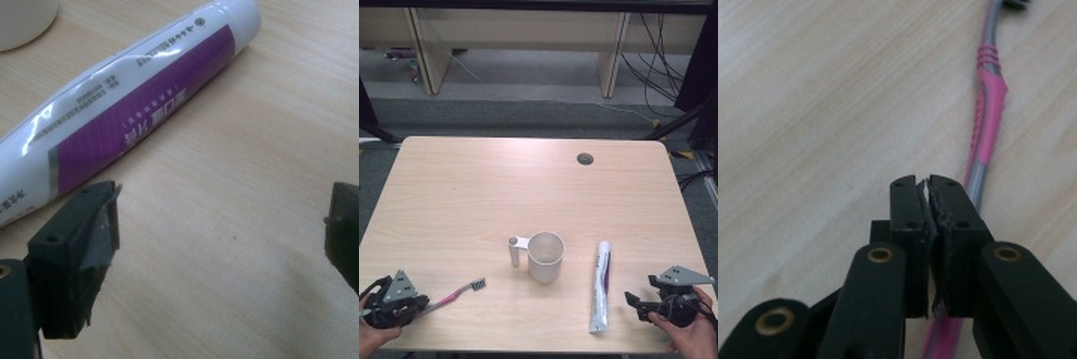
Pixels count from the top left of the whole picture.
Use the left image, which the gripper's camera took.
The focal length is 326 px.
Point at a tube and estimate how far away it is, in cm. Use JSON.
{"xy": [123, 113], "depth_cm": 13.7}
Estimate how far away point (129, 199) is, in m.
0.141
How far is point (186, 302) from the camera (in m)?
0.119
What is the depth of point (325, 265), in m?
0.122
